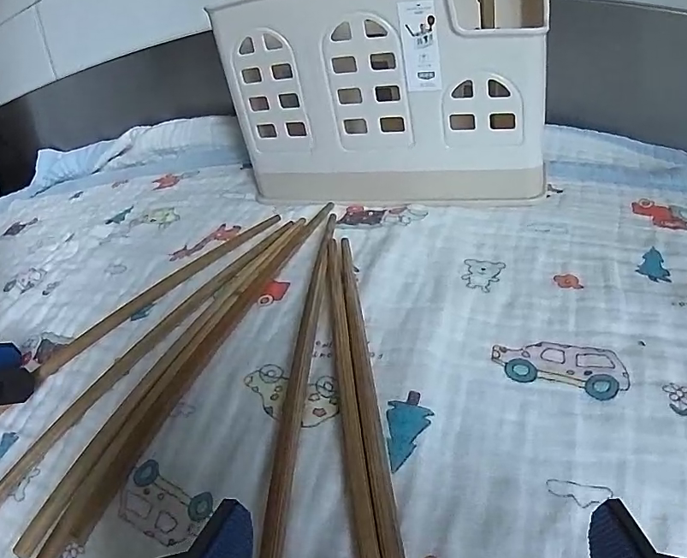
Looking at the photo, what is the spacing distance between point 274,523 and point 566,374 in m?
0.121

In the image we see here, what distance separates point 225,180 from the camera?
405 millimetres

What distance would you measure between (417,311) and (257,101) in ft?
0.566

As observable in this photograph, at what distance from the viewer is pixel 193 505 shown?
170mm

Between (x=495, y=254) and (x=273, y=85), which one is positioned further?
(x=273, y=85)

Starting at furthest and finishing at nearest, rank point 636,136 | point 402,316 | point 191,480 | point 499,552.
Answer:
point 636,136 → point 402,316 → point 191,480 → point 499,552

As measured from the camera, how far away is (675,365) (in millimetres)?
178

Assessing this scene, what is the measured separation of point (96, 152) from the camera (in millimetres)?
520

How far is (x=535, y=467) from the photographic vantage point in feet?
0.515

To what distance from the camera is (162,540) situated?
0.160m

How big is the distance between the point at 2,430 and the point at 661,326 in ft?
1.061

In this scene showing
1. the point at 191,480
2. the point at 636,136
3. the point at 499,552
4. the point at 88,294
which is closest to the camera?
the point at 499,552

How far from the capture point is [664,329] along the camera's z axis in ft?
0.638

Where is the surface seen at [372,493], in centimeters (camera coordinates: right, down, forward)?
(0.8, 6.7, 15.7)

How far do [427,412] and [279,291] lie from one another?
11.1cm

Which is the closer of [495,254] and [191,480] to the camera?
[191,480]

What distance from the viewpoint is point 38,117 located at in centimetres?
55.6

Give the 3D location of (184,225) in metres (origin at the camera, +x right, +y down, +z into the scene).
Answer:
(-0.110, -0.039, 0.355)

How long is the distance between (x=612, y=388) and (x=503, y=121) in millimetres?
162

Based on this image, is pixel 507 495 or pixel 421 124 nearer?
pixel 507 495

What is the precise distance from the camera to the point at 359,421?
0.182 m

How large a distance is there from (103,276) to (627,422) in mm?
309

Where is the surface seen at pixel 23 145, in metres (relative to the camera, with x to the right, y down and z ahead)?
(-0.423, -0.191, 0.589)
